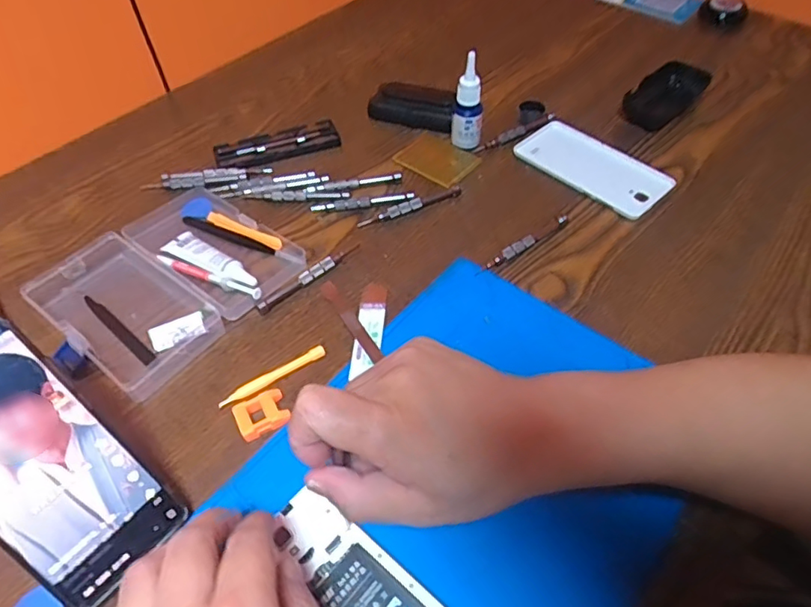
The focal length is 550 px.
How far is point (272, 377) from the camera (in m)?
0.40
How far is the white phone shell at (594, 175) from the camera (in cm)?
53.5
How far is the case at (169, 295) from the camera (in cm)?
45.4
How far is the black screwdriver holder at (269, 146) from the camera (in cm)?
57.0
